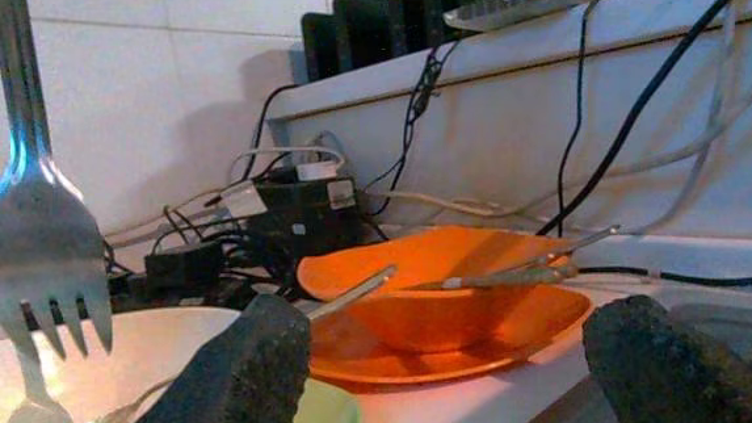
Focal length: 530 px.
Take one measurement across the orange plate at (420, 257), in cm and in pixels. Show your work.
Actual span ≈ 18.0 cm
Endpoints: (299, 280), (539, 236)
Span in the image = sqrt((539 - 299)^2 + (280 - 236)^2) = 244 px
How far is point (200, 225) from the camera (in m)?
0.73
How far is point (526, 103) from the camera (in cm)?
48.7
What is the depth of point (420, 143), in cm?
60.3
